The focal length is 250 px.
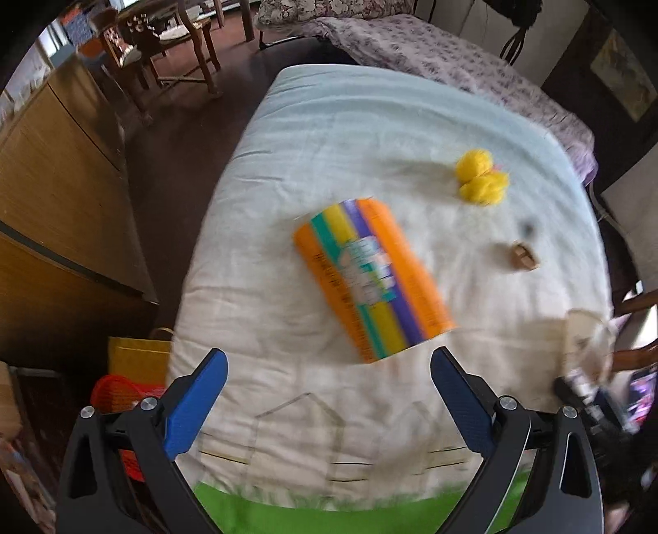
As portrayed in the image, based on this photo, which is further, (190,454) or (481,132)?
(481,132)

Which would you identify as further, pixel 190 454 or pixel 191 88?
pixel 191 88

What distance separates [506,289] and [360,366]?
5.53 inches

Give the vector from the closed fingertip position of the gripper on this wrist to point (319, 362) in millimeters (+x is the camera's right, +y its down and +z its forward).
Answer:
(-6, 20, 30)

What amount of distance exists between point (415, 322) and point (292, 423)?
4.07 inches

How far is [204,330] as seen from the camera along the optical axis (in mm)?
164

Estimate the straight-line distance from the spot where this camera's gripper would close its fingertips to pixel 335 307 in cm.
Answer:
3.9

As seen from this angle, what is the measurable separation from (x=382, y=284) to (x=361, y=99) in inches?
8.51

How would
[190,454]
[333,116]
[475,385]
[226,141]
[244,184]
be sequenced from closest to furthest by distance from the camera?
[475,385] → [190,454] → [244,184] → [333,116] → [226,141]

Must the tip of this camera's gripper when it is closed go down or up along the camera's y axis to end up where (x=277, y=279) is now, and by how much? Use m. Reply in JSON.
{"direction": "up", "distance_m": 0.035}

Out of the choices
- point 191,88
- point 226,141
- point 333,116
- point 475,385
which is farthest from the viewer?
point 191,88

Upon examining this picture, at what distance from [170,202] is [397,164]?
0.887m

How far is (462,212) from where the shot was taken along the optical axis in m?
0.196

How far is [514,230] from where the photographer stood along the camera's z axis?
0.194 m

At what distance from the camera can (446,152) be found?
21.3 centimetres

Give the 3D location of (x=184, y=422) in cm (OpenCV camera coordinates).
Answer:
(-4.9, 4.9, 6.5)

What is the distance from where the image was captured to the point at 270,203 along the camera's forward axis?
0.190 meters

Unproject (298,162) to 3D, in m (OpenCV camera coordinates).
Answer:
(-0.027, -0.102, 0.201)

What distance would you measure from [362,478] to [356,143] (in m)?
0.274

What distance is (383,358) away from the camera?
0.162 meters

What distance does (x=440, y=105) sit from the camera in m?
0.228

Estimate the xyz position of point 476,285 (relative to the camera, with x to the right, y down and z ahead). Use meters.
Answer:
(0.117, 0.005, 0.177)

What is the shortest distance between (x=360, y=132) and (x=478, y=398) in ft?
0.767

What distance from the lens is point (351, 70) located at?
0.245 metres

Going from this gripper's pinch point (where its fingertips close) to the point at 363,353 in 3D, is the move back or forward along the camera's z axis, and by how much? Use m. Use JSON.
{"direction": "forward", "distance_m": 0.028}

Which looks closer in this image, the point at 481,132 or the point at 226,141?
the point at 481,132

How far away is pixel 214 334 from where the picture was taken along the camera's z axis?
0.163m
